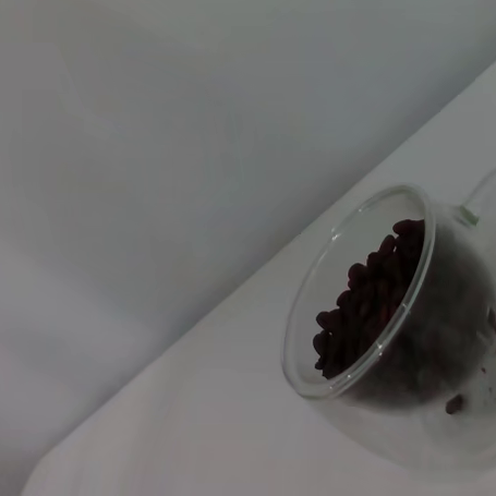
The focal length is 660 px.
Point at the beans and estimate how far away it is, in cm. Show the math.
Pixel: (363, 293)
Edge pixels: (318, 368), (421, 219)
Size in the image = √((421 - 318)² + (368 - 219)²) = 181 px
Real size ≈ 6.7 cm
Depth = focal length × real size / size in the image = 660 × 6.7 / 181 = 24.4 cm
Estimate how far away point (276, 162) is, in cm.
49.0
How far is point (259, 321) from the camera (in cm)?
47.9
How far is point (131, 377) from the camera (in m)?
0.69
